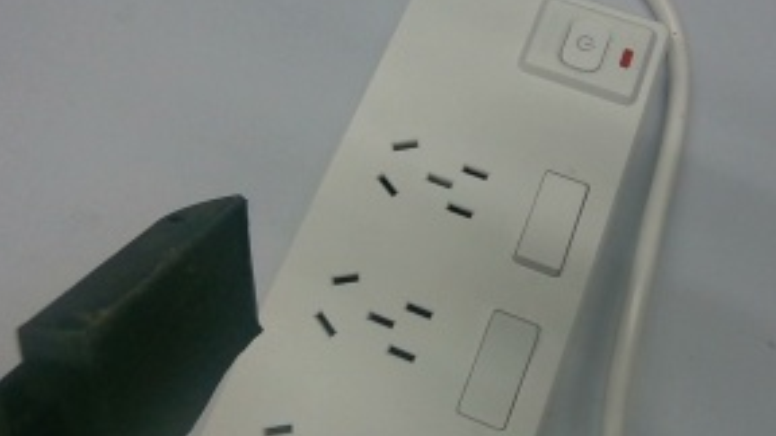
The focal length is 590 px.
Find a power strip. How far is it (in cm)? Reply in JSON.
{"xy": [386, 391], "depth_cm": 15.8}
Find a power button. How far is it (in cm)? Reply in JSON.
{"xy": [588, 39], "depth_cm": 18.6}
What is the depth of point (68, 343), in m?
0.06
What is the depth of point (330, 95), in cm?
21.3
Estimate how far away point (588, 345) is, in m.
0.18
